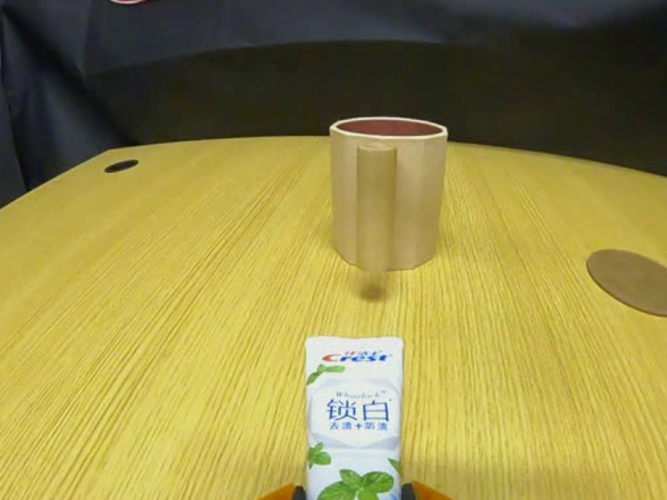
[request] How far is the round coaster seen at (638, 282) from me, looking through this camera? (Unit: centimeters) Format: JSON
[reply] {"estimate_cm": 26.4}
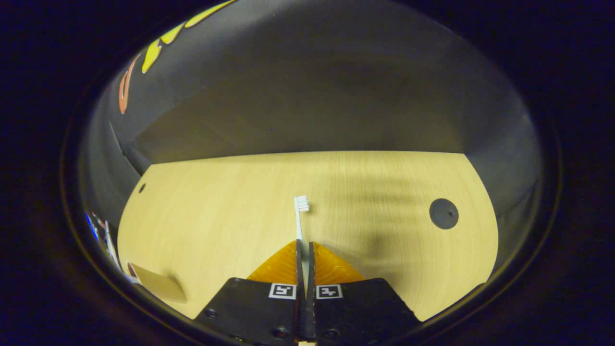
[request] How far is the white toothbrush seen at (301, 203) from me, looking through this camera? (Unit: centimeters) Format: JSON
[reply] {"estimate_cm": 18.3}
